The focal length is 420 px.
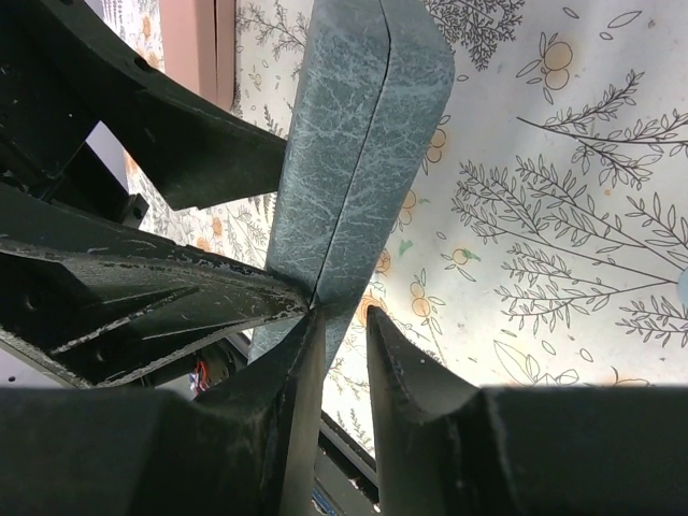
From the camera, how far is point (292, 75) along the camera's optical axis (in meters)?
0.272

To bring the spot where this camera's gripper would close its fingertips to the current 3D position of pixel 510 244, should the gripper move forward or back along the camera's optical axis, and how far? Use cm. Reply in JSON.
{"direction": "forward", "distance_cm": 3.8}

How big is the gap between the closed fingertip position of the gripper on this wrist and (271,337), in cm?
2.8

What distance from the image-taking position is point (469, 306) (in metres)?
0.212

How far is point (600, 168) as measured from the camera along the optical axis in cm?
15.3

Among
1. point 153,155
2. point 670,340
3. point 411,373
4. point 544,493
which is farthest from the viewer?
point 153,155

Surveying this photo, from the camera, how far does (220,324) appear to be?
0.141 metres

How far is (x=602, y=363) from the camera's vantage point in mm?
169

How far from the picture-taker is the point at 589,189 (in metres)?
0.157

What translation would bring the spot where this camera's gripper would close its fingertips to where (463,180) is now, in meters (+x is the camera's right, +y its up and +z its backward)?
(0.056, 0.058, -0.047)

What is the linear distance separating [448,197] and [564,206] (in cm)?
5.5

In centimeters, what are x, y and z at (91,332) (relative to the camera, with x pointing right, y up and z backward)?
(-8.0, -2.2, -13.0)

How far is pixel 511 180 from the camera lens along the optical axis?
17.9 centimetres

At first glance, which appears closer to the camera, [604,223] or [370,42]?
[370,42]

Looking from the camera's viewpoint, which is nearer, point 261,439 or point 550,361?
point 261,439

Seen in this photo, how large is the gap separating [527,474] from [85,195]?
0.205m

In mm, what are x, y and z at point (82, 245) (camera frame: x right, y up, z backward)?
(-70, 4, -109)

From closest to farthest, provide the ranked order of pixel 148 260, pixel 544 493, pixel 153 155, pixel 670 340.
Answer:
pixel 544 493
pixel 148 260
pixel 670 340
pixel 153 155

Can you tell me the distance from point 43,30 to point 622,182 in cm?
21.3

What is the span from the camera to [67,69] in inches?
6.19

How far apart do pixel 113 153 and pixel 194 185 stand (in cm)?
50.7

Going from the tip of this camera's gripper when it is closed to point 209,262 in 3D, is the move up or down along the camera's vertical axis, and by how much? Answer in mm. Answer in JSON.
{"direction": "up", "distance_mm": 19}

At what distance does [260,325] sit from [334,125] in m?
0.075

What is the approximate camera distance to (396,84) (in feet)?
0.300

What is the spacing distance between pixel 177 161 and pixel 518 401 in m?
0.186

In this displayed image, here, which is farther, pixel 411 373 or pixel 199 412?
pixel 411 373

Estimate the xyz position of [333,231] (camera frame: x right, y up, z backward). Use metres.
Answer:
(-0.004, 0.009, -0.123)
